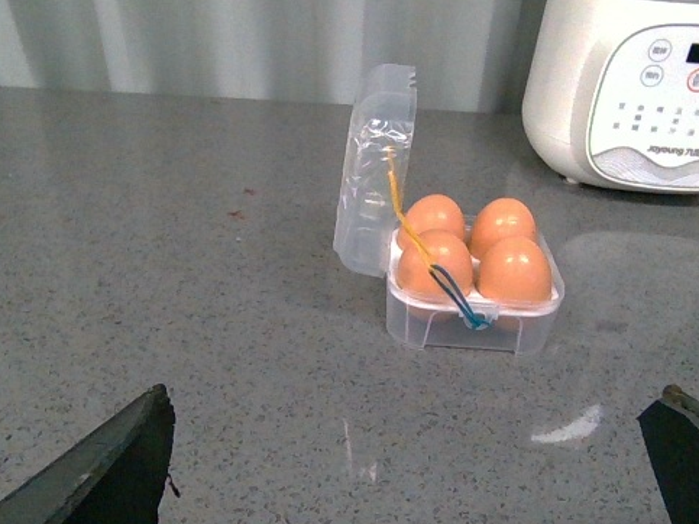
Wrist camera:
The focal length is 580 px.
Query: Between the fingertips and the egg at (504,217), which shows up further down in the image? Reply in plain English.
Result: The fingertips are further down in the image.
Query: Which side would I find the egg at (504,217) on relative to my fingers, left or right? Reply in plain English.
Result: Measured against the claw, the egg at (504,217) lies right.
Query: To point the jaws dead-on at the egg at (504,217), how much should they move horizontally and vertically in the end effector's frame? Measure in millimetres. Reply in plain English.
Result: The sideways and vertical offset from the gripper's axis to the egg at (504,217) is 81 millimetres to the right and 71 millimetres down.
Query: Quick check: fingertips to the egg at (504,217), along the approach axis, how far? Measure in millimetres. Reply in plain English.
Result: Depth-wise, along the approach, the egg at (504,217) lies in front of the fingers by 246 millimetres.
